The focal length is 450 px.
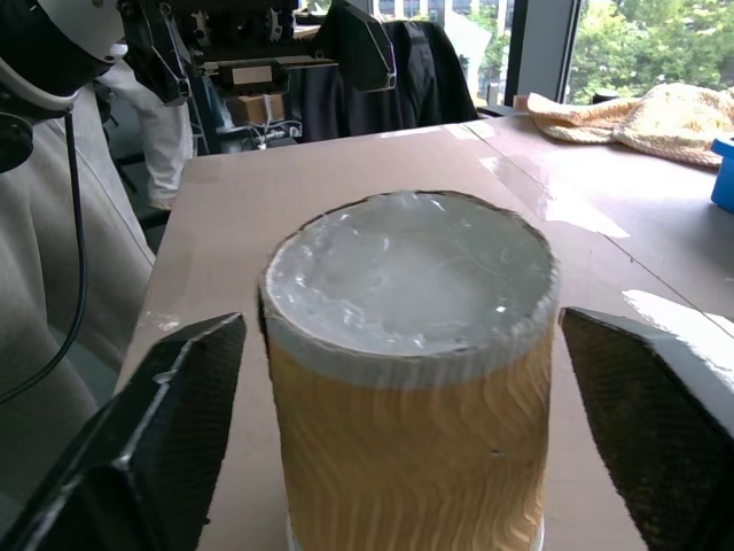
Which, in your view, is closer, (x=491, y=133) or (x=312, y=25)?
(x=312, y=25)

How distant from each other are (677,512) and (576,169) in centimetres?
51.0

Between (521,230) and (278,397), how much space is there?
5.6 cm

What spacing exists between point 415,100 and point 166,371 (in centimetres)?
102.6

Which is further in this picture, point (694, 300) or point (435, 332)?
point (694, 300)

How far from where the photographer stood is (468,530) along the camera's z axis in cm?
8.3

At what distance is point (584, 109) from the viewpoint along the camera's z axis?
1.997 feet

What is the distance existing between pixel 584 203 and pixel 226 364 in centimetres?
43.7

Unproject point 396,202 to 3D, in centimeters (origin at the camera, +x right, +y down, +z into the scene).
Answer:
(0.8, -1.6, 9.9)

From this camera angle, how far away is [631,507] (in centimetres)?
7.4

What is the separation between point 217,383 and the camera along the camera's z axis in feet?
0.270

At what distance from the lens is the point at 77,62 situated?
27.3cm

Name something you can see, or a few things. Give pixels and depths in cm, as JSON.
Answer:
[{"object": "top cup", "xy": [413, 346], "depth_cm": 7.1}]

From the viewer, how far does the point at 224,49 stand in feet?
0.700

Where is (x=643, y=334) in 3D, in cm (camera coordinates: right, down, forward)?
(4.7, 1.0, 7.4)

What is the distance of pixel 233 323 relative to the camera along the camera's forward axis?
0.317 feet

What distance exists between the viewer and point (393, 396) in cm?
7.1

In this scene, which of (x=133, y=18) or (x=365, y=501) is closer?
(x=365, y=501)
